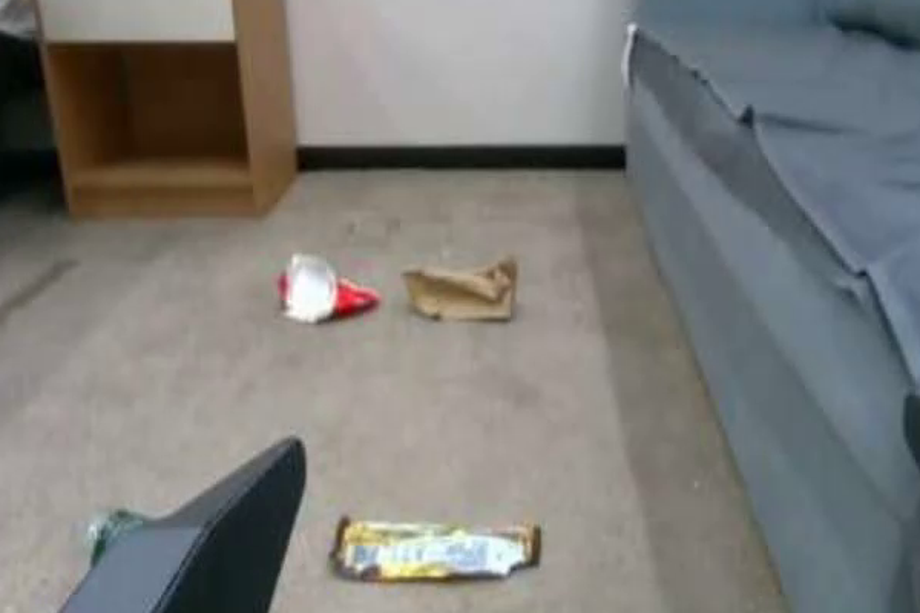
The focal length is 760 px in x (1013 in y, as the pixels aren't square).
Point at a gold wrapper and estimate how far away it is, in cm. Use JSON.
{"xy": [436, 550], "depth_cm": 75.7}
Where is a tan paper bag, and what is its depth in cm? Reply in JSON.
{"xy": [463, 290], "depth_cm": 119.8}
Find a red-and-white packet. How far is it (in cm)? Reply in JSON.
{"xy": [322, 293], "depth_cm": 119.4}
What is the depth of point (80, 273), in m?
1.332
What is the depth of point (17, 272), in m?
1.326
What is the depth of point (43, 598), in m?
0.701
